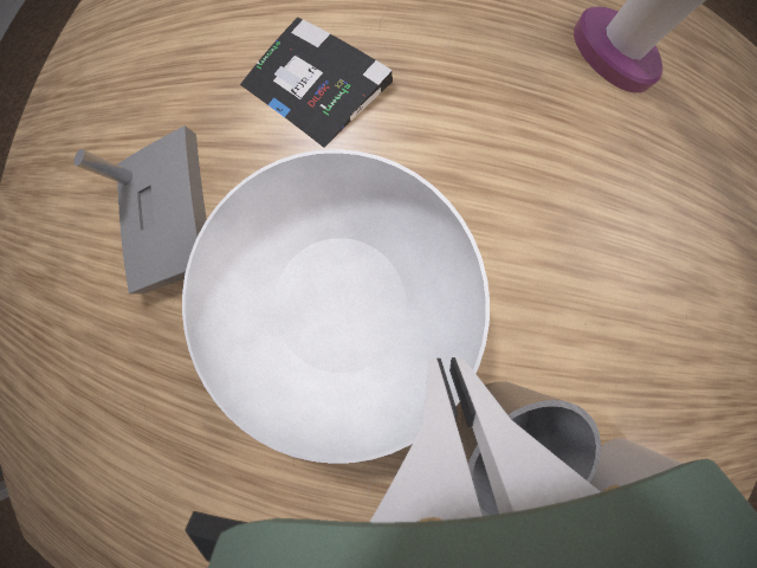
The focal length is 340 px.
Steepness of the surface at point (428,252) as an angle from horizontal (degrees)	38
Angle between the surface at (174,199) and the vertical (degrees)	90
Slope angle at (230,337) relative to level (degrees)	44
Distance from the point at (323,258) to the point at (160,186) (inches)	5.5
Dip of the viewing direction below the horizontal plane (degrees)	86
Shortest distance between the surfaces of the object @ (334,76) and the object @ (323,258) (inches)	1.7
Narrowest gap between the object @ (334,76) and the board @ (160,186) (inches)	2.1
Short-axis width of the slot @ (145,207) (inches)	0.6
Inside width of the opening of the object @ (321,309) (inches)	6.4
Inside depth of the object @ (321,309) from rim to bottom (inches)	1.8
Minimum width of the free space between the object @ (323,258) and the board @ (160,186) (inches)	0.9
